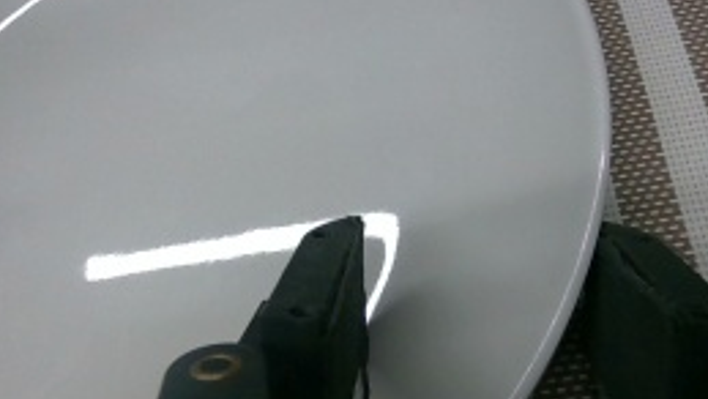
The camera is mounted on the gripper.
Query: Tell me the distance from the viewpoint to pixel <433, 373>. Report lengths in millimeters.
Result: The depth of pixel <433, 373> is 84 mm.
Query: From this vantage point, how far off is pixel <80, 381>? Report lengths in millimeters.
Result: In camera coordinates, pixel <80, 381> has a depth of 111 mm.
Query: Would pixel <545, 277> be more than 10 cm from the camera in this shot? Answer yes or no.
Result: No.
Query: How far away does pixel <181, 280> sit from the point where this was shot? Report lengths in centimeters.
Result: The camera is separated from pixel <181, 280> by 12.0 cm.
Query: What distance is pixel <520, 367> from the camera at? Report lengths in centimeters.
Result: From the viewpoint of this photo, pixel <520, 367> is 7.6 cm away.
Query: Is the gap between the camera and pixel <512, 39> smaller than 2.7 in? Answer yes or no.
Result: No.
